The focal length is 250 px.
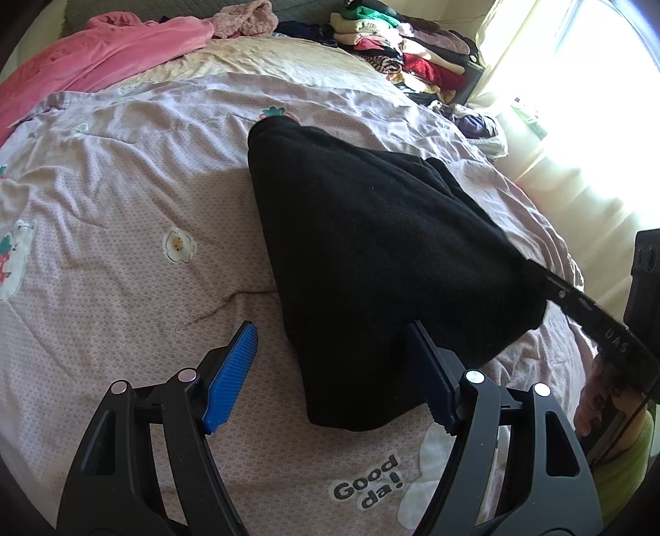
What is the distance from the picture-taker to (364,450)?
0.12 m

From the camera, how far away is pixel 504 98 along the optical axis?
3.599ft

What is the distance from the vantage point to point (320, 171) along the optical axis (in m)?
0.16

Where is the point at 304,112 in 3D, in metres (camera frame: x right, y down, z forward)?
(-0.037, -0.219, 0.323)

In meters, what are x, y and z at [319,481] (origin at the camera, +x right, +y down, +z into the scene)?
(-0.006, 0.121, 0.102)

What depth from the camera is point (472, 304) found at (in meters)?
0.13

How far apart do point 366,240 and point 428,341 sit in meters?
0.06

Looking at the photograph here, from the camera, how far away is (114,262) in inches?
5.57

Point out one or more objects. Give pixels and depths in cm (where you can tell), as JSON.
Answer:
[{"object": "black fleece garment", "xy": [371, 256], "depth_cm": 13.1}, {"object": "lilac bedspread", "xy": [124, 231], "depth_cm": 15.7}, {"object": "pink blanket", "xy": [95, 54]}]

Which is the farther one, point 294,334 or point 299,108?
point 299,108

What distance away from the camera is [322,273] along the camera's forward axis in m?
0.13

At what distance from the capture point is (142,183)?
0.19 metres

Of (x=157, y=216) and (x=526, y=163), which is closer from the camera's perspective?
(x=157, y=216)

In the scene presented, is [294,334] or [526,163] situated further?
[526,163]

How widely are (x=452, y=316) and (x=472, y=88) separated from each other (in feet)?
6.22

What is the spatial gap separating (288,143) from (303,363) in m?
0.15

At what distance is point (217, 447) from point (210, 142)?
0.940 ft

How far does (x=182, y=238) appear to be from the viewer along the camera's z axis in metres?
0.17
